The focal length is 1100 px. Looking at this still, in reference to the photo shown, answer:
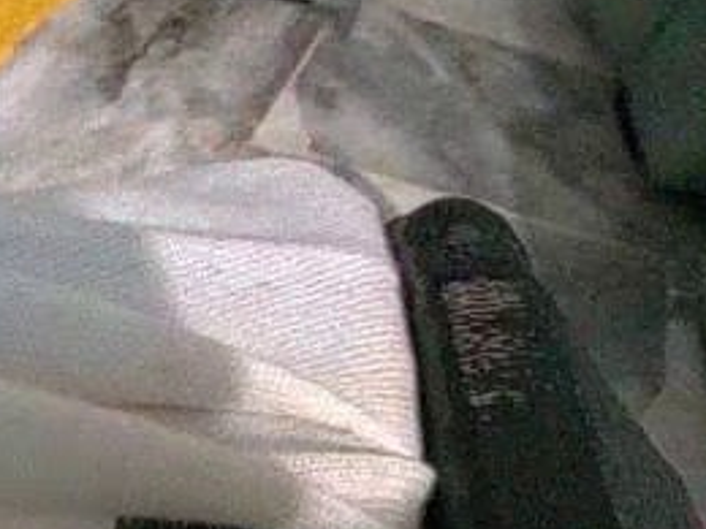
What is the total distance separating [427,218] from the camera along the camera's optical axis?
8.2 cm

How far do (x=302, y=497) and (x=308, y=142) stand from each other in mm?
1049

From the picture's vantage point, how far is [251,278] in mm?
73

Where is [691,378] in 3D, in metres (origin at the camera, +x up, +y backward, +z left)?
(-0.106, -1.047, -0.316)

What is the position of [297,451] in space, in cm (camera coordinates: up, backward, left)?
(-1.1, -6.2, 0.3)

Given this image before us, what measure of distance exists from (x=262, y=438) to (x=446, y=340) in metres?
0.014

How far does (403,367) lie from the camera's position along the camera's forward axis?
0.069m

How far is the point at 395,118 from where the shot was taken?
115.7 centimetres

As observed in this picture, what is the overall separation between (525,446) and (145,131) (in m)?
1.017

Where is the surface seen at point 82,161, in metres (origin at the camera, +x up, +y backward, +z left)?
(0.096, -1.007, 0.253)

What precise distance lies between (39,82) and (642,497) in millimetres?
1059

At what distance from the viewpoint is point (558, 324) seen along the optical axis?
0.074 meters

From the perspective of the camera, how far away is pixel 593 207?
1.155 meters

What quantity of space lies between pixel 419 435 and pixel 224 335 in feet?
0.047

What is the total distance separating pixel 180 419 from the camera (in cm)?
6.5

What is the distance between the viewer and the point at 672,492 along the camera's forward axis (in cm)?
6.6

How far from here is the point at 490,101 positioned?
3.989 ft
